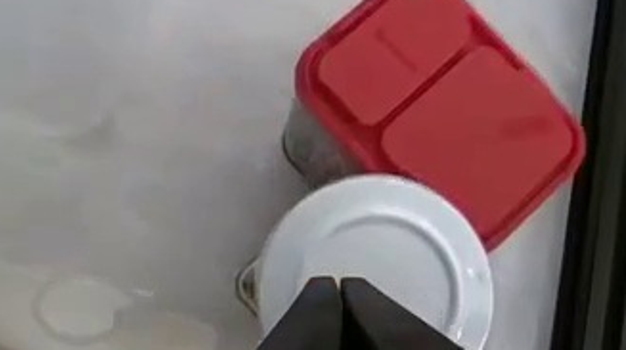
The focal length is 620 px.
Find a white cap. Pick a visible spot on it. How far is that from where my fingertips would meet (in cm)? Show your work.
Where the fingertips would meet: at (347, 302), depth ≈ 10.9 cm
White cap: at (374, 230), depth ≈ 12.5 cm
Forward = object depth - fingertip depth = 12.5 - 10.9 = 1.6 cm
Right of the fingertips ≈ 0.7 cm
Down from the fingertips ≈ -1.2 cm
Distance = √(forward² + right² + down²) = √(1.6² + 0.7² + (-1.2)²) = 2.1 cm
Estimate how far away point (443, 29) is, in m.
0.154
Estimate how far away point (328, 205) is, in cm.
12.7
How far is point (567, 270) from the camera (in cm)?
22.8
